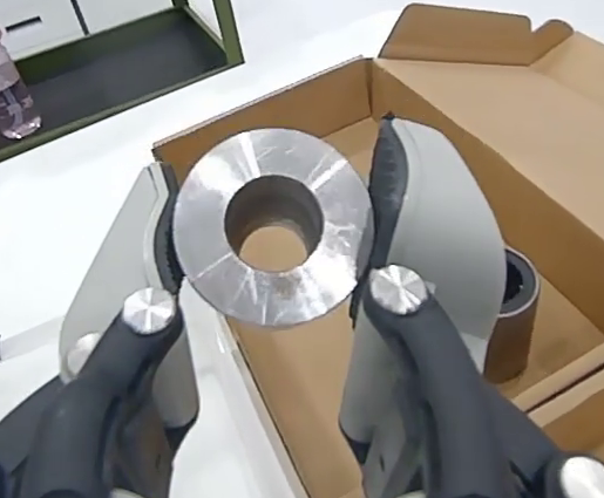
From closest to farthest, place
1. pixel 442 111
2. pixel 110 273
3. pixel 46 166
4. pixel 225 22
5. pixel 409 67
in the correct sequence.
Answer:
pixel 110 273 < pixel 442 111 < pixel 409 67 < pixel 46 166 < pixel 225 22

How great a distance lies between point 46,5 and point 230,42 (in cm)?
122.1

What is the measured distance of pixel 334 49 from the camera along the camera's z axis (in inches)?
24.72

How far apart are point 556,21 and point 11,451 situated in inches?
24.73

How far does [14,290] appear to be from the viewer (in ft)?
1.569

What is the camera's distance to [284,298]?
0.105 m

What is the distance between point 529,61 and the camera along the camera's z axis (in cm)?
56.8

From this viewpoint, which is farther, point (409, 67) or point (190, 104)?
point (190, 104)

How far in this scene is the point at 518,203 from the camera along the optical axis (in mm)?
384

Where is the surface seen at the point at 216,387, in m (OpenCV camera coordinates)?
(-0.059, 0.091, 0.385)

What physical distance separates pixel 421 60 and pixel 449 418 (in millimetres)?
482

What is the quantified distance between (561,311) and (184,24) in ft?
3.388

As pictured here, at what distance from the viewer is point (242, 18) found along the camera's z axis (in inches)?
80.97

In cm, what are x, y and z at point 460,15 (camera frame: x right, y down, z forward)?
(14.6, -21.7, 50.1)

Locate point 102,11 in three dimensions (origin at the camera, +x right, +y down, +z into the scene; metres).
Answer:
(-0.706, -0.818, 1.830)

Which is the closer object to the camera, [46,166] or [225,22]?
[46,166]

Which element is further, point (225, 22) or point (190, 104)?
point (225, 22)

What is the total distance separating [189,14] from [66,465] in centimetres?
119.2

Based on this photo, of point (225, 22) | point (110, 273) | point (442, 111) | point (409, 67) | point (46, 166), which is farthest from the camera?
point (225, 22)

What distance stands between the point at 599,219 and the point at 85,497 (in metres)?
0.342

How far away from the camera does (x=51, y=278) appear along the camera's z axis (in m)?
0.480

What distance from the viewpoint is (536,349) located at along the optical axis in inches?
14.11

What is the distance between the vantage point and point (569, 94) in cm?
52.3
